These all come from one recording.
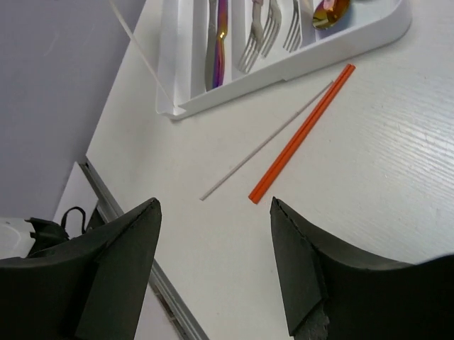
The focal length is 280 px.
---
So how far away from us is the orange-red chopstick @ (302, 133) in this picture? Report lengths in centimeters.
31.7 centimeters
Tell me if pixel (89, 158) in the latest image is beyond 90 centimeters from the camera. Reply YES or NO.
NO
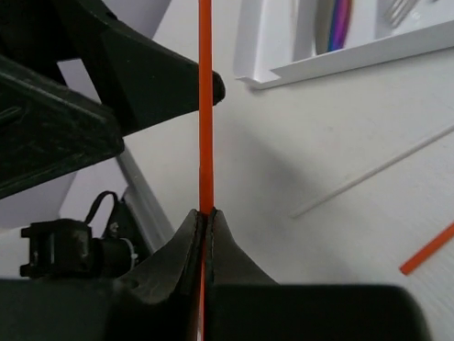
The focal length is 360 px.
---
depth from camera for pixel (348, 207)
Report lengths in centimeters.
31.0 centimeters
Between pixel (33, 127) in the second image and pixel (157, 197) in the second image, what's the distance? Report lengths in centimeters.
41.7 centimeters
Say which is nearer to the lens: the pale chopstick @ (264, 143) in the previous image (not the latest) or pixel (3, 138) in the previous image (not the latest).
the pale chopstick @ (264, 143) in the previous image (not the latest)
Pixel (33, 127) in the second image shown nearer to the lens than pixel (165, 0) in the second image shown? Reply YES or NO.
YES
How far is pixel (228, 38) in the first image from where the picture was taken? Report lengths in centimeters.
42.1 centimeters
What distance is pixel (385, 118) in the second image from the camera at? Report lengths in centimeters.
30.2 centimeters
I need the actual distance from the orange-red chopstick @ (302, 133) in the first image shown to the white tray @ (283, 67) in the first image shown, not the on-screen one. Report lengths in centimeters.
7.8 centimeters
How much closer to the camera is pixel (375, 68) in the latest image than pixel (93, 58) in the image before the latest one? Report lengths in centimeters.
32.8 centimeters
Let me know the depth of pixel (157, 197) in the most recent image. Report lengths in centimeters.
52.8 centimeters
